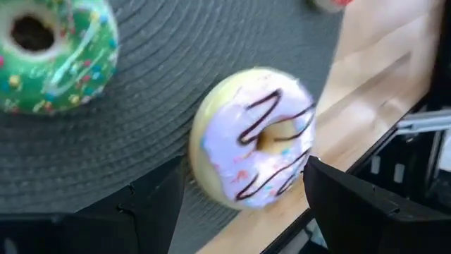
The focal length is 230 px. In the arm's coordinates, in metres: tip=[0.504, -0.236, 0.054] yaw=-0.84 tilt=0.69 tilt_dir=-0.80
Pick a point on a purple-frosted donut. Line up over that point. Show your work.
Purple-frosted donut: at (254, 147)
Spot straight below the gripper: (233, 160)
Error right in the picture: about 0.016 m
Error up in the picture: about 0.003 m
Picture right, in the arm's axes = (cos(yaw), sin(yaw)) = (cos(-0.84), sin(-0.84)) = (0.667, -0.745)
Picture up, in the arm's axes = (-sin(yaw), cos(yaw)) = (0.745, 0.667)
Move = error right * picture right + error up * picture up = 0.016 * (0.667, -0.745) + 0.003 * (0.745, 0.667) = (0.013, -0.010) m
New position = tip + move = (0.504, -0.236) + (0.013, -0.010) = (0.517, -0.246) m
Distance to move = sqrt(0.013^2 + (-0.010)^2) = 0.016 m
Lined up before the move (within 0.02 m)? 0.016 < 0.02, so yes
